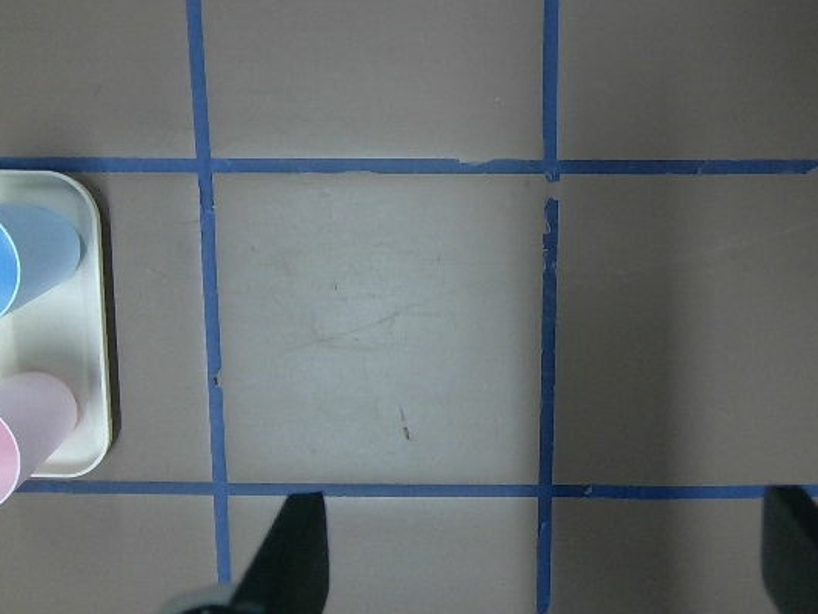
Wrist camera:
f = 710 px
[request] Let me know the depth of the cup located at <36, 248>.
A) 18 centimetres
B) 44 centimetres
C) 69 centimetres
D) 28 centimetres
[reply] B) 44 centimetres
[request] Looking at the image, does the cup located at <36, 248> sit to the right of the end effector?
A) Yes
B) No
[reply] B) No
[request] Camera frame question: should the TCP go up or down to point at the cup located at <36, 248>?
A) down
B) up
[reply] B) up
